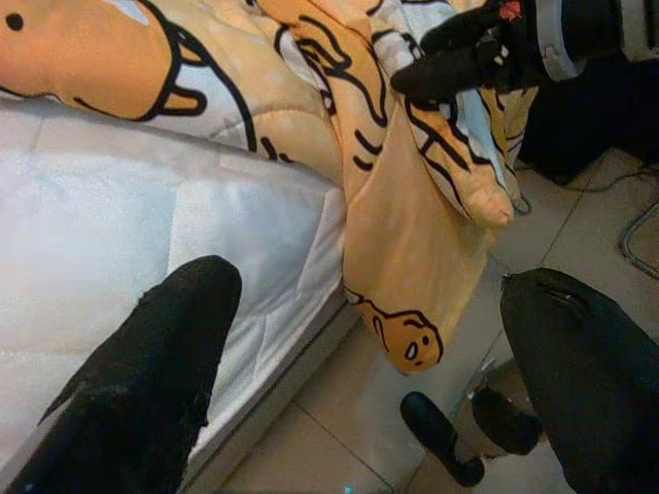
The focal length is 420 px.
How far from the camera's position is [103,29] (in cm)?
25.7

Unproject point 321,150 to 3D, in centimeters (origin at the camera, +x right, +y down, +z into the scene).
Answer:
(-0.7, -7.0, 30.6)

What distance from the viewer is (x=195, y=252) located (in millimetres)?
277

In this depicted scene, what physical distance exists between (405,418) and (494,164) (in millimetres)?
610

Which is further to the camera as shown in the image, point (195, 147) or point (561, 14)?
point (195, 147)

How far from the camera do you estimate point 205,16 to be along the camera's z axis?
28.5 centimetres

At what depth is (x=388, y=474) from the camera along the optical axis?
2.474 feet

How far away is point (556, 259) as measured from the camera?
3.175 ft

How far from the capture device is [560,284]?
86 millimetres

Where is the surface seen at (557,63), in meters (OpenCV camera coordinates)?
(0.123, -0.100, 0.227)

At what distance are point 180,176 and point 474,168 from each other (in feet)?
0.690

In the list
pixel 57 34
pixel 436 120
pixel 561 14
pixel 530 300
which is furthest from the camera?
pixel 436 120

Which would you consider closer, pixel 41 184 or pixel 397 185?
pixel 41 184

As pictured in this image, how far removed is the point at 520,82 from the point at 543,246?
0.833 m

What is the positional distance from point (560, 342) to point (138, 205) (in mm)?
260

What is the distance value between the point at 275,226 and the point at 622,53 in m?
0.233

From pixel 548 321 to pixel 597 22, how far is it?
20.7 centimetres

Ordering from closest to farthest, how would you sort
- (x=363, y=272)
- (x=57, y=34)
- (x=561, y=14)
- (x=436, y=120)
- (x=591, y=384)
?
(x=591, y=384) → (x=561, y=14) → (x=57, y=34) → (x=436, y=120) → (x=363, y=272)

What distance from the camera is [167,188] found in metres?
0.279

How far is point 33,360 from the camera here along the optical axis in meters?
0.231

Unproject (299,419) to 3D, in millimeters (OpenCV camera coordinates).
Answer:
(-60, 322, 784)

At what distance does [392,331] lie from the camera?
0.449 metres

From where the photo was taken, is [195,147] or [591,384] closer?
[591,384]
